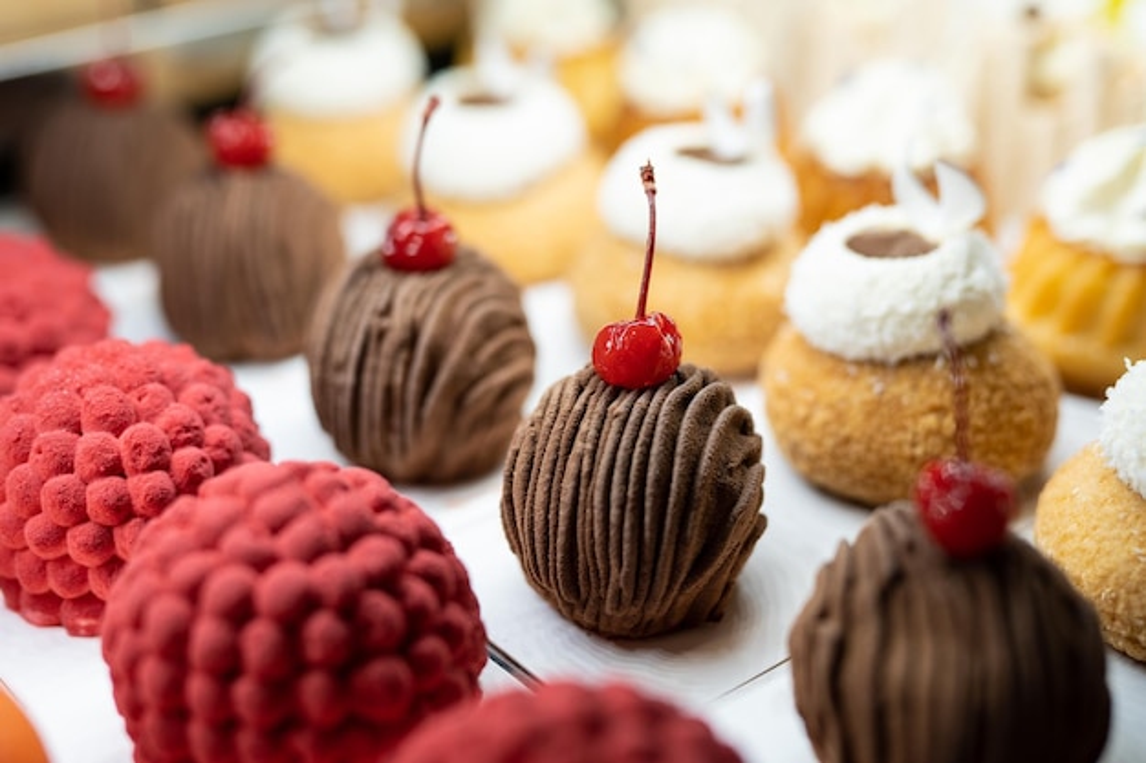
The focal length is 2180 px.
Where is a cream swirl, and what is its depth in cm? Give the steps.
Position in the image: (892, 290)
Edges: (786, 293), (1005, 288)
Size in pixels = sqrt((1005 - 786)^2 + (293 - 288)^2) = 219 px
Real size ≈ 5.4 cm
Depth = focal length * real size / size in pixels = 2180 * 5.4 / 219 = 53.8 cm
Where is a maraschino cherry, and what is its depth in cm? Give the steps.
Position in the image: (963, 483)
Edges: (945, 311), (971, 557)
Size in pixels = sqrt((971 - 945)^2 + (557 - 311)^2) = 247 px
Real size ≈ 4.8 cm
Depth = focal length * real size / size in pixels = 2180 * 4.8 / 247 = 42.4 cm
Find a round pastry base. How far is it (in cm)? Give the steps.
Position in the image: (907, 412)
Edges: (767, 416), (1057, 408)
Size in pixels = sqrt((1057 - 767)^2 + (416 - 408)^2) = 290 px
Real size ≈ 7.2 cm
Depth = focal length * real size / size in pixels = 2180 * 7.2 / 290 = 54.1 cm
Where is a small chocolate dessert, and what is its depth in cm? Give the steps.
Position in the image: (244, 249)
Edges: (242, 359), (248, 112)
Size in pixels = sqrt((248 - 242)^2 + (359 - 112)^2) = 247 px
Real size ≈ 7.2 cm
Depth = focal length * real size / size in pixels = 2180 * 7.2 / 247 = 63.5 cm
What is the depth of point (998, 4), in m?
0.667
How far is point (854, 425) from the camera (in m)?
0.541
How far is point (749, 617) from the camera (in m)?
0.508
